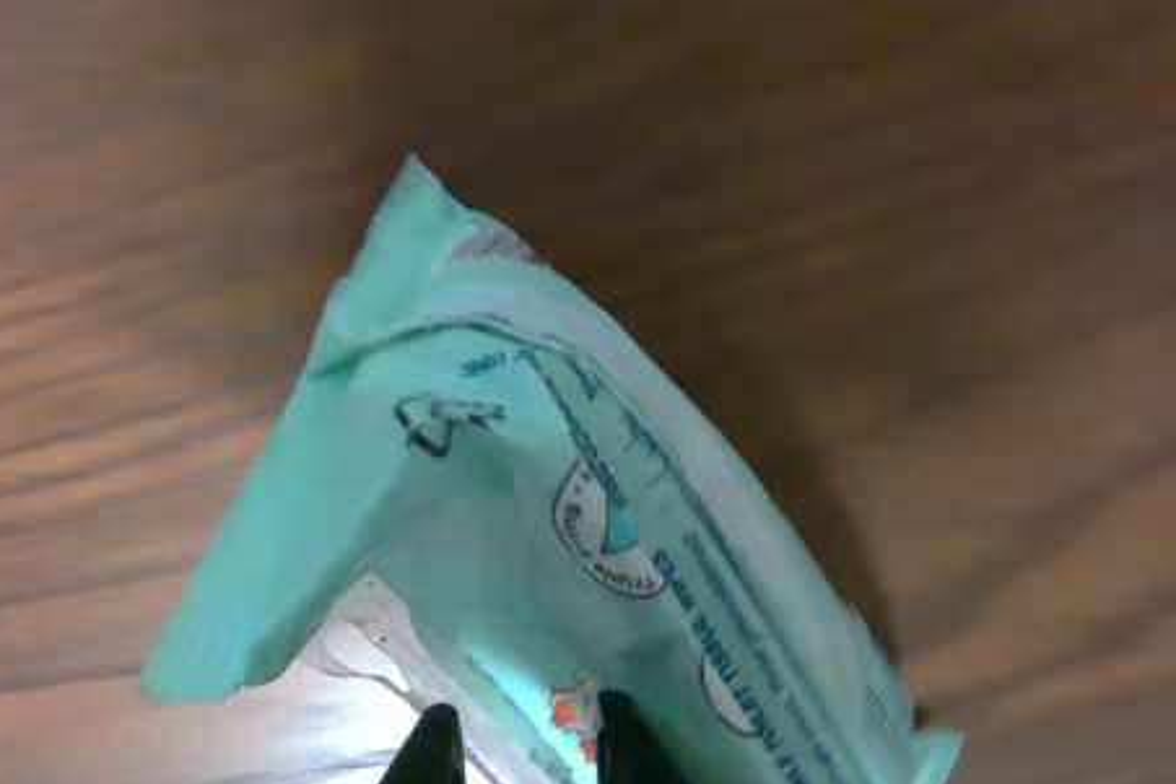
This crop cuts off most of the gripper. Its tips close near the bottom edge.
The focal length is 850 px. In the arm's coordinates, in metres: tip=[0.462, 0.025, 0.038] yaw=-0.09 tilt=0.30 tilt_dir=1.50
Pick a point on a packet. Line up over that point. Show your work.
Packet: at (429, 489)
Going straight down, the gripper lands at: (508, 637)
Offset right in the picture ≈ -0.011 m
Offset up in the picture ≈ 0.028 m
Picture right, in the arm's axes = (cos(yaw), sin(yaw)) = (cos(-0.09), sin(-0.09)) = (0.996, -0.090)
Picture up, in the arm's axes = (-sin(yaw), cos(yaw)) = (0.090, 0.996)
Move = offset right * picture right + offset up * picture up = -0.011 * (0.996, -0.090) + 0.028 * (0.090, 0.996) = (-0.008, 0.029) m
Target = tip + move = (0.462, 0.025) + (-0.008, 0.029) = (0.454, 0.054) m
Distance to move = sqrt((-0.008)^2 + 0.029^2) = 0.030 m
Already lined up (within 0.02 m)? 0.030 >= 0.02, so no
